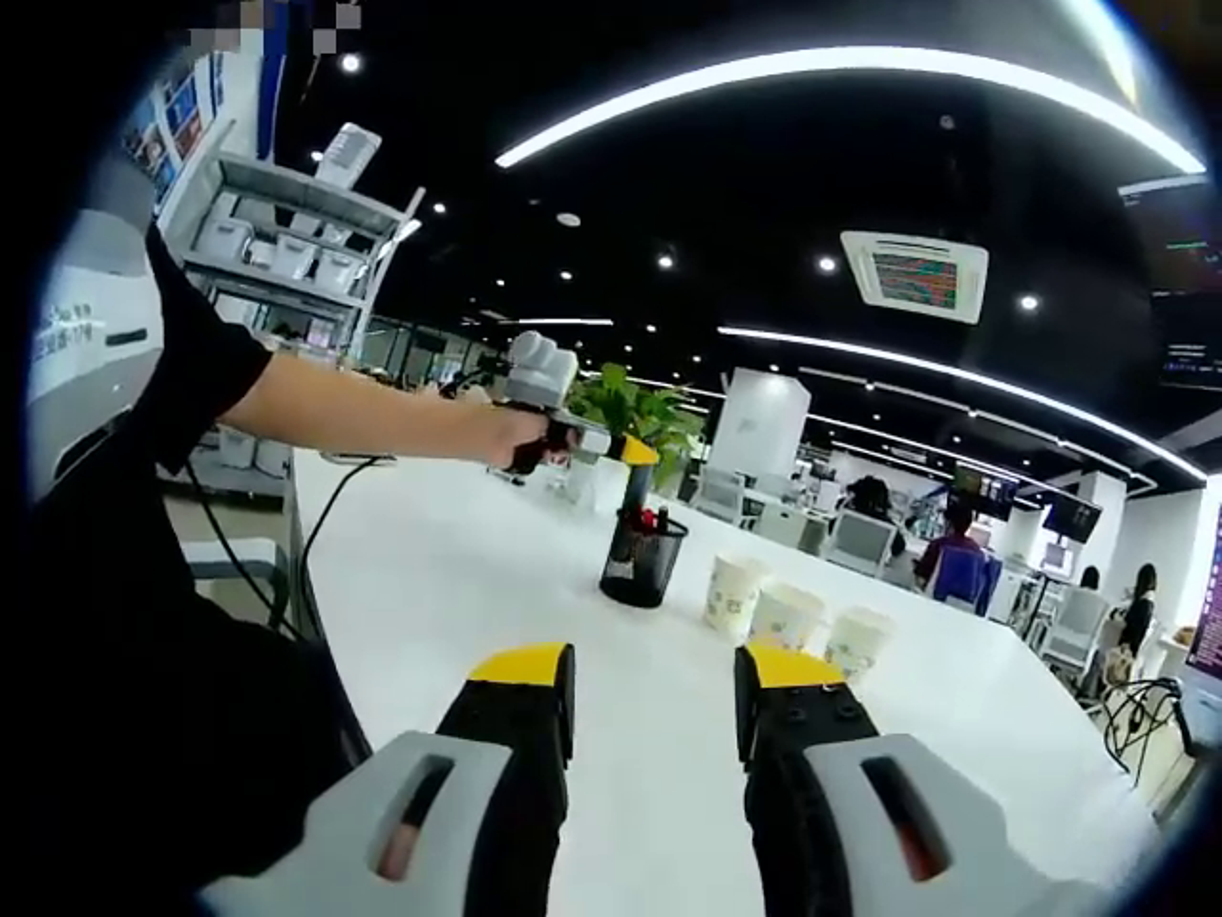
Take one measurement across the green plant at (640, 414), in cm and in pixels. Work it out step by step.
Physical size: about 26.8 cm
Edges: (598, 376), (685, 454)
Apparent size = sqrt((685 - 598)^2 + (454 - 376)^2) = 117 px
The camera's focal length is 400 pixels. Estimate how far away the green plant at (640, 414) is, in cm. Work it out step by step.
Depth = focal length * physical size / apparent size = 400 * 26.8 / 117 = 91.6 cm
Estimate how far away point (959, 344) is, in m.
2.872
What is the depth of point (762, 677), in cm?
8.5
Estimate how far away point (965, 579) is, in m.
1.740
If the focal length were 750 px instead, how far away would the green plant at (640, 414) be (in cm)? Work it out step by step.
Depth = focal length * physical size / apparent size = 750 * 26.8 / 117 = 171.8 cm
